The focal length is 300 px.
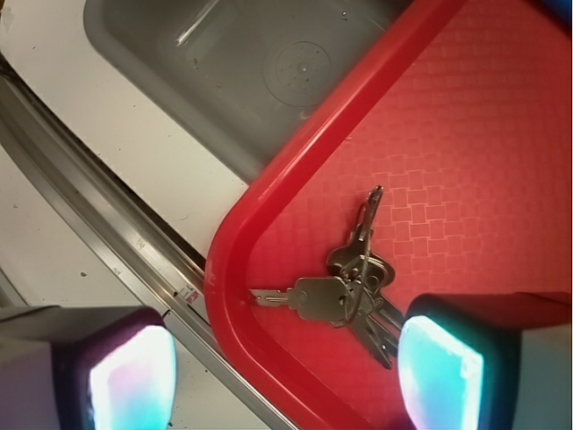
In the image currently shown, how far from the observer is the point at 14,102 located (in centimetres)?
17.3

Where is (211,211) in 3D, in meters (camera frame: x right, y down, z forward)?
(-0.034, -0.004, 0.164)

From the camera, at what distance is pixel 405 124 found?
0.490ft

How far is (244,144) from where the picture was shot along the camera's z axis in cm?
16.4

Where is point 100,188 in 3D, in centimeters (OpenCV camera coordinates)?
(-9.7, -1.7, 16.3)

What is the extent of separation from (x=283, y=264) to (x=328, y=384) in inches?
2.69

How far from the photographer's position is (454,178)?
0.147 m

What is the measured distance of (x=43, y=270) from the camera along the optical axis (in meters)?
0.184

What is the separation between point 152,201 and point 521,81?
0.213 m

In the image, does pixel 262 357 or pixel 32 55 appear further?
pixel 32 55

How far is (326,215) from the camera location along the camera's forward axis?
6.00 inches

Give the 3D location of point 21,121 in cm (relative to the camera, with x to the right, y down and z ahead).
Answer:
(-15.7, -6.1, 17.0)

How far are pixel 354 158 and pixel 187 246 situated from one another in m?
0.101

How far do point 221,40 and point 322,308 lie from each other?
159 millimetres

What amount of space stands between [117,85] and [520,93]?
0.745ft

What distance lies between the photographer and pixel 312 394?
0.146 m

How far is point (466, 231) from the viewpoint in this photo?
14.7cm

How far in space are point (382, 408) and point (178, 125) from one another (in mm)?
191

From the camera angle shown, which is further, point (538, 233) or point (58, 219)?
point (58, 219)

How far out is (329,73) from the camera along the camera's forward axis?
161 mm

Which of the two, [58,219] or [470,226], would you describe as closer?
[470,226]
